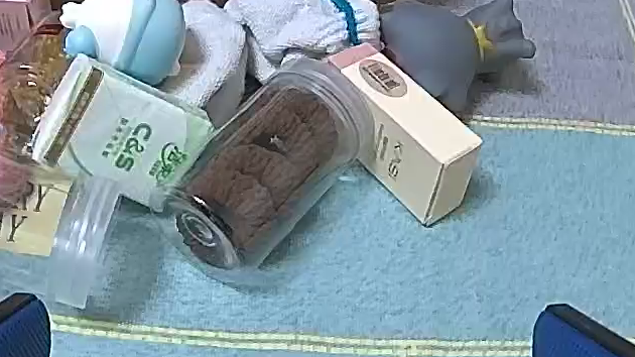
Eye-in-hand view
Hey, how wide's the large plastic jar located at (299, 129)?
0.050 m.
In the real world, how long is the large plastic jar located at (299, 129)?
0.097 m.
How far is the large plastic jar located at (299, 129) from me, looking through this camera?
0.315 m.
